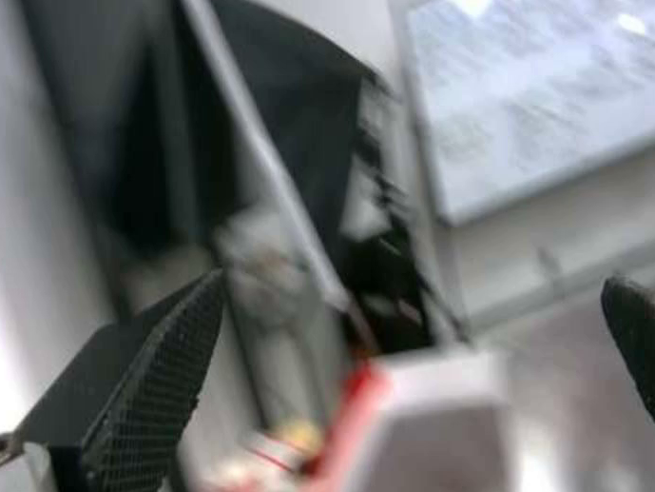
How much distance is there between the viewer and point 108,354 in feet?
0.300

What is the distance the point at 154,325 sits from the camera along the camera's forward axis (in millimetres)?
98

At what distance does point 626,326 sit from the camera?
10.6cm

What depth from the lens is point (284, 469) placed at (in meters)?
0.669

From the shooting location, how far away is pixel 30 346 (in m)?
0.913

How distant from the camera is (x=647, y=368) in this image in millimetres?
98

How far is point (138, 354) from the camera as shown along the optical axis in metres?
0.090

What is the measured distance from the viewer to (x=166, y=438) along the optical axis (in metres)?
0.096

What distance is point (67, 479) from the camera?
73mm
